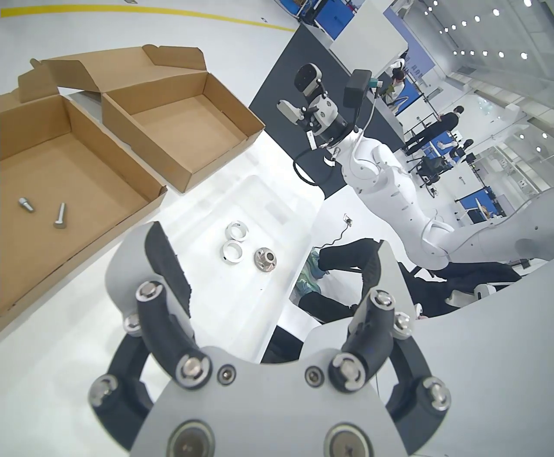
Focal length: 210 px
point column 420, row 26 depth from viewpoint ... 502.4 cm.
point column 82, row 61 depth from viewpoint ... 44.7 cm.
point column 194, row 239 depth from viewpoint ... 40.2 cm.
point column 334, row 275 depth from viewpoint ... 168.9 cm.
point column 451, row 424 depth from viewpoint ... 21.7 cm.
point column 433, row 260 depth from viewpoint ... 51.3 cm.
